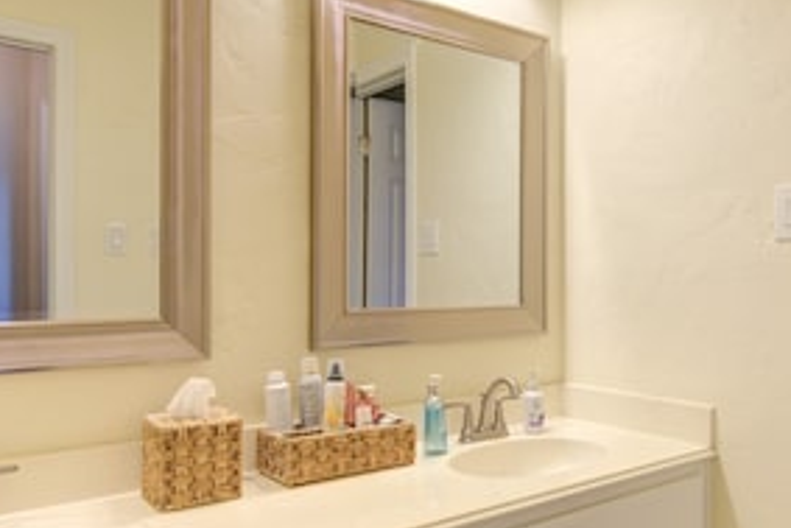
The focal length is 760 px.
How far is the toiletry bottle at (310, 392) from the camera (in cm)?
156.3
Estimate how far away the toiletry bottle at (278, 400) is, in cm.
153.8
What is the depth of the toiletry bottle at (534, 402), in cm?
193.1
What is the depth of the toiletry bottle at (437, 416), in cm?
173.5
